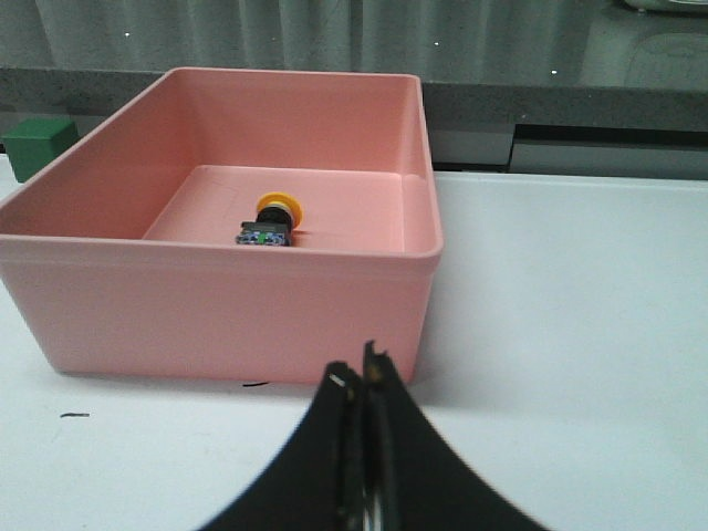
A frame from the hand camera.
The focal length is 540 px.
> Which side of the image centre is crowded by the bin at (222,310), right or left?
left
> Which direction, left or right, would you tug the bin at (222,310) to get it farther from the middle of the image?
left
